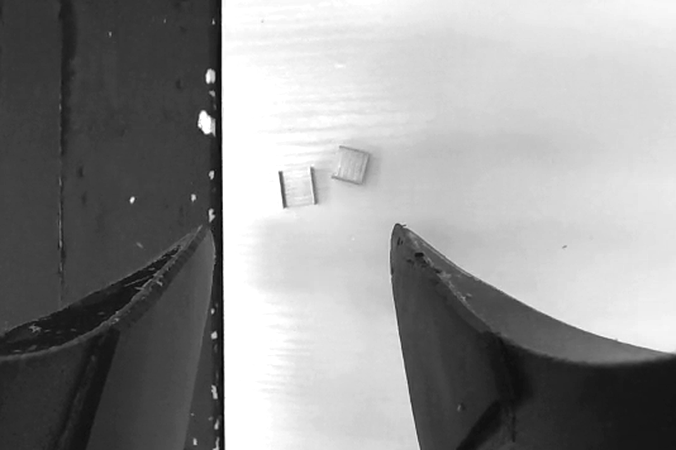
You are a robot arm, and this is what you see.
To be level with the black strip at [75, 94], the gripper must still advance 71 mm.
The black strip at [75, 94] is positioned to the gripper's left.
